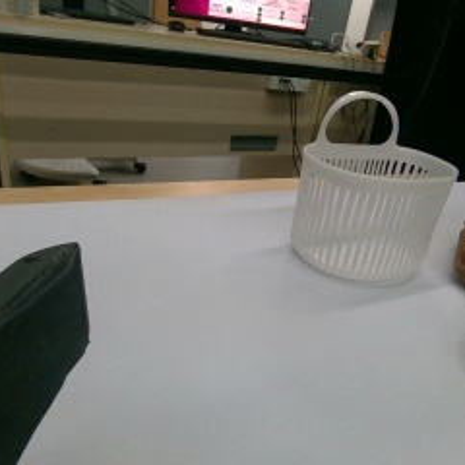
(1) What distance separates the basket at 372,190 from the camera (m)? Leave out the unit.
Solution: 0.306
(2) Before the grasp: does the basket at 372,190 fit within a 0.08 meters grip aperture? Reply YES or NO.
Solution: NO
